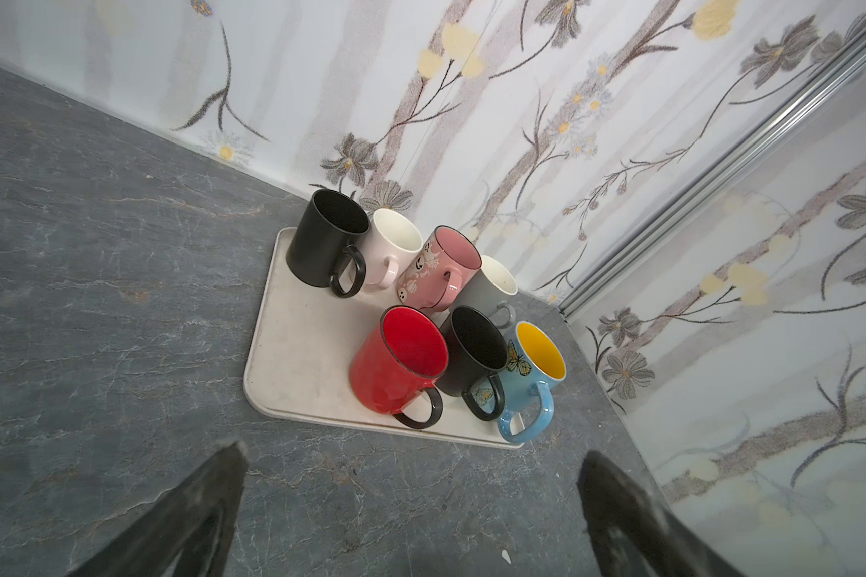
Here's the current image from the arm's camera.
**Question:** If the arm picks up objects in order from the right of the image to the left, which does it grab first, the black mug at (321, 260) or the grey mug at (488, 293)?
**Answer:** the grey mug

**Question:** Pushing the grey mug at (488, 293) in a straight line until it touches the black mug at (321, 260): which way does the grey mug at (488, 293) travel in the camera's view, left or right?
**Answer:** left

